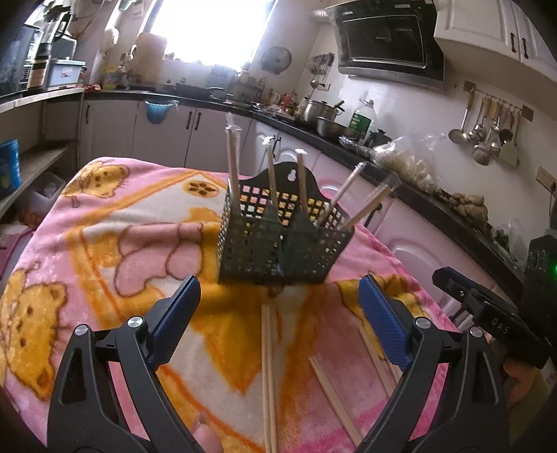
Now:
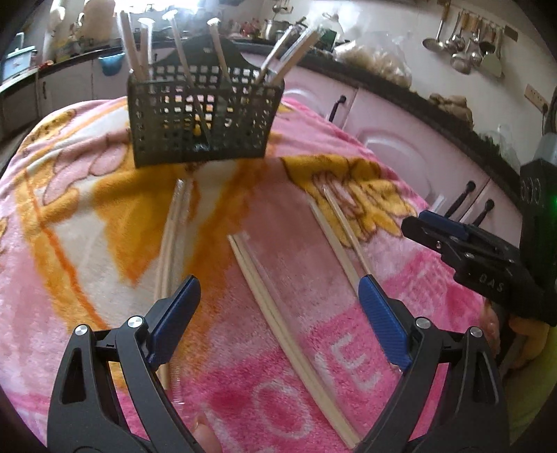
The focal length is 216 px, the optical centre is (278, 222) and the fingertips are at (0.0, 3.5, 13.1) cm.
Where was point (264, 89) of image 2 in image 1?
[337, 233]
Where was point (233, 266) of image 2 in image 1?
[313, 379]
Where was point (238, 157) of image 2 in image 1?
[305, 282]
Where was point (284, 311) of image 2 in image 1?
[345, 406]
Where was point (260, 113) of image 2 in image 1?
[330, 249]
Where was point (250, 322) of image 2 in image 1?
[325, 414]
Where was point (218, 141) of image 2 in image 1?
[292, 269]
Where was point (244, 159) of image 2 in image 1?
[310, 285]
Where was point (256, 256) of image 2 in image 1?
[328, 371]
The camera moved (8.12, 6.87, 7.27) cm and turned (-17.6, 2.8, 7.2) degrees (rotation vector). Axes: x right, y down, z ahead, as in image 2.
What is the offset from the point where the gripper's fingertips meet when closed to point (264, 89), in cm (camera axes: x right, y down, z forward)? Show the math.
Same point in image 1: (337, 233)
Lens distortion: too large to triangulate
Estimated depth ≈ 21.1 cm
Right of the camera ≈ -1.6 cm
Down from the camera ≈ -15.2 cm
From the fingertips = (right, down, depth) - fingertips = (-1.6, -15.2, 21.1) - (0.0, 3.5, 13.1) = (-1.6, -18.7, 8.0) cm
Would closing now pinch that exact spot? no
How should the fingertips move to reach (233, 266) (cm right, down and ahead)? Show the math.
Same point in image 1: (313, 379)
Lens distortion: too large to triangulate
Estimated depth ≈ 16.4 cm
Right of the camera ≈ -3.5 cm
Down from the camera ≈ 3.5 cm
From the fingertips = (right, down, depth) - fingertips = (-3.5, 3.5, 16.4) - (0.0, 3.5, 13.1) = (-3.5, 0.0, 3.3) cm
Would closing now pinch that exact spot? no
